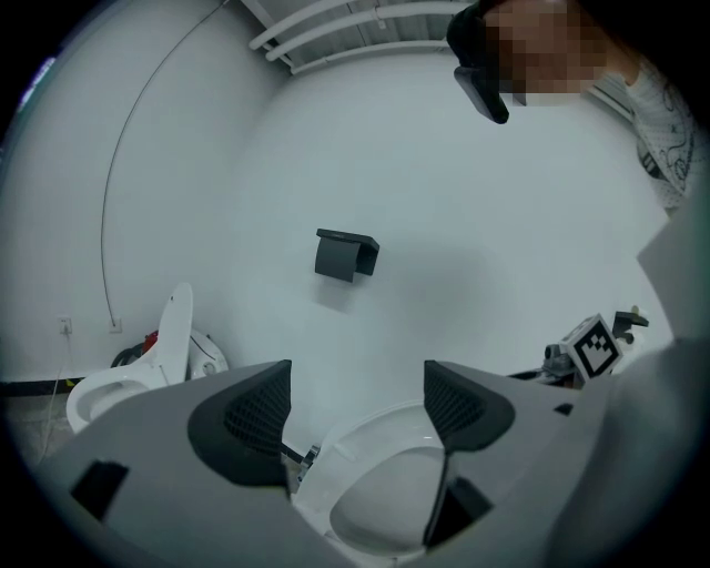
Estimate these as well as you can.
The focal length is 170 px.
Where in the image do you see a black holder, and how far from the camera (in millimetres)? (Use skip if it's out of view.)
(346, 255), 444 mm
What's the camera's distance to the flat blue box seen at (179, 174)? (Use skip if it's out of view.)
skip
